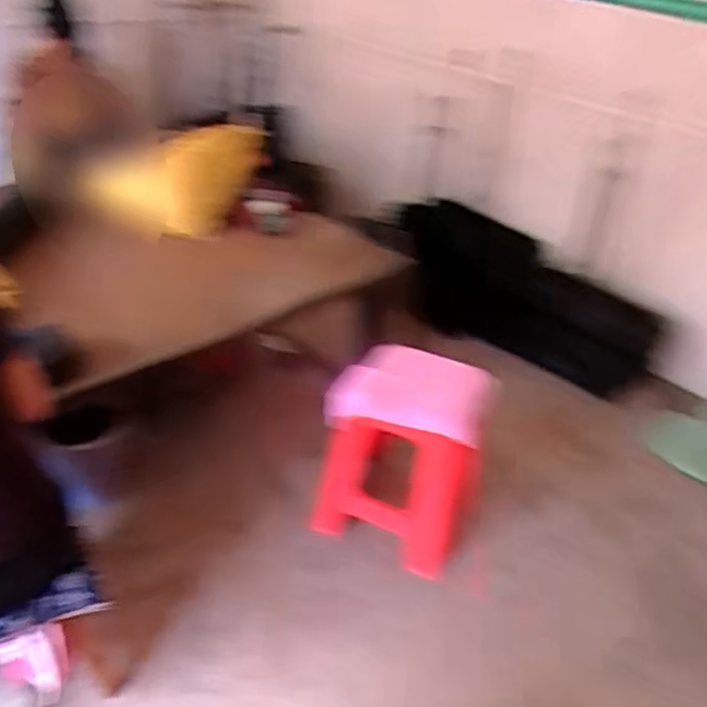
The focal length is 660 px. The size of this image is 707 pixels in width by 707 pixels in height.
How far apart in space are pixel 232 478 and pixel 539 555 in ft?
2.77

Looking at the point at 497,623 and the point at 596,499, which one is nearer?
the point at 497,623

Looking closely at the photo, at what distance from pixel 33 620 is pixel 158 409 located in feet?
2.51

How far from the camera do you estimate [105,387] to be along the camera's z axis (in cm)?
169.7

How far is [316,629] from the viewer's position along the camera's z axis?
59.36 inches

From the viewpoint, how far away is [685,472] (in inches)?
84.82

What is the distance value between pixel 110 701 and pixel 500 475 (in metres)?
1.16

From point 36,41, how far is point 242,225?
91.3cm

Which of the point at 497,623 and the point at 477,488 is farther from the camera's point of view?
the point at 477,488

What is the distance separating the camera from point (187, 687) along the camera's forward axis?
4.431 ft

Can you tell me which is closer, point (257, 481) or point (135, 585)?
point (135, 585)

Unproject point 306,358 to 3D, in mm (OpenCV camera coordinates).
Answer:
(-167, 20, 2294)

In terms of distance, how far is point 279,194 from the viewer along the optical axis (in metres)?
2.11

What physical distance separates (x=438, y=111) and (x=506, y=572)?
170.4 cm

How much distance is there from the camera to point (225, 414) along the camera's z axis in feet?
6.22

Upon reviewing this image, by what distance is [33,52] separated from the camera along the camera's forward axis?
2049 millimetres

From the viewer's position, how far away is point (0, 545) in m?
0.96

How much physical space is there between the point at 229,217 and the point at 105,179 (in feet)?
2.03

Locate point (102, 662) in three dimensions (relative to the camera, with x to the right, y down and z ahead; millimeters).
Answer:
(-520, 640, 1301)

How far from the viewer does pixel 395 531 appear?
5.400ft

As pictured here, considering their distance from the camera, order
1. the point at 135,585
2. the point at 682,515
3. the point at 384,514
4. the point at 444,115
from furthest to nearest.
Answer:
the point at 444,115
the point at 682,515
the point at 384,514
the point at 135,585

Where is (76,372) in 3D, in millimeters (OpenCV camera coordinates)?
(-552, 40, 1281)

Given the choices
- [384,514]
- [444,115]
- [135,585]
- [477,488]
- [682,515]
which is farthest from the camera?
[444,115]
